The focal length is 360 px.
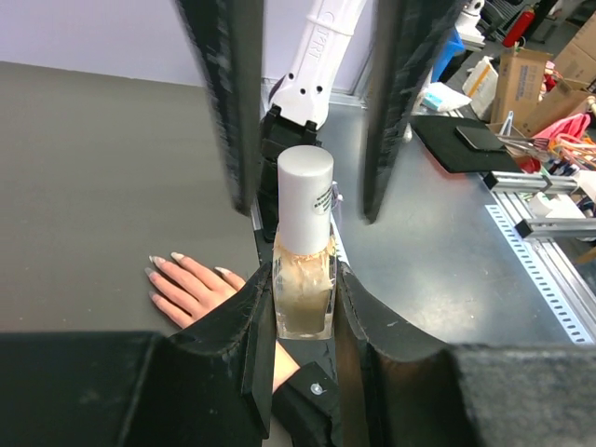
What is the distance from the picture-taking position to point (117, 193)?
0.484 m

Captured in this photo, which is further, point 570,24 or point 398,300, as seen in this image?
point 570,24

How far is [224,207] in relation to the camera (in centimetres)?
52.4

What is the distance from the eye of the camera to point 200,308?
394 mm

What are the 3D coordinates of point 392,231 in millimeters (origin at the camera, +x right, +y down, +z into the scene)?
(146, 12, 593)

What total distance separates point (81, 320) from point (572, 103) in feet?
8.940

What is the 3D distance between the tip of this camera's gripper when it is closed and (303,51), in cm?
32.5

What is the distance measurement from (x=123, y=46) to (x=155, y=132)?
189 mm

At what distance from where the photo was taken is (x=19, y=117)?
51.2 cm

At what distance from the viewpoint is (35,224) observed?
1.388 feet

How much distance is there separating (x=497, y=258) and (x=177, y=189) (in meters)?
0.541

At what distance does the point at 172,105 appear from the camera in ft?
2.053

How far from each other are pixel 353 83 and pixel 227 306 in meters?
0.802

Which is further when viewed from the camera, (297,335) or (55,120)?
(55,120)

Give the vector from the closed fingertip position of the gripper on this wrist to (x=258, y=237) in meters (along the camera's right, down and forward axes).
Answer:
(-0.063, -0.001, 0.360)

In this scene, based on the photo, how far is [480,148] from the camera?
0.805 m

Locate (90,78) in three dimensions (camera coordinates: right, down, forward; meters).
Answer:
(-0.357, -0.245, 0.606)

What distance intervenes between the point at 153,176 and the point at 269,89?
33.5 centimetres

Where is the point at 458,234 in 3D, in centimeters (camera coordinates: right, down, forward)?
(27.4, 1.8, 63.7)

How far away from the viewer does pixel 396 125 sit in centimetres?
9.0

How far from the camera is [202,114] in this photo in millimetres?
635

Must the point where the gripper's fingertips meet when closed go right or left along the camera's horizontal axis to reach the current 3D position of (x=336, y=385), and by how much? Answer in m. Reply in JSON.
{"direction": "right", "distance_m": 0.034}

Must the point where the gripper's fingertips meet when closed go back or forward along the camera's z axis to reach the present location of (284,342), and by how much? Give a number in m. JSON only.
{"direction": "forward", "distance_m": 0.272}

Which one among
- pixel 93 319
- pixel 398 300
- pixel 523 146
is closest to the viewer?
pixel 93 319

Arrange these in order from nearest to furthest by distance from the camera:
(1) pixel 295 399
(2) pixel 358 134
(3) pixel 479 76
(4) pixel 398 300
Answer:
(1) pixel 295 399, (4) pixel 398 300, (2) pixel 358 134, (3) pixel 479 76

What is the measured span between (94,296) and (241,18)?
0.400m

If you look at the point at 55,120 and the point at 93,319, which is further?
the point at 55,120
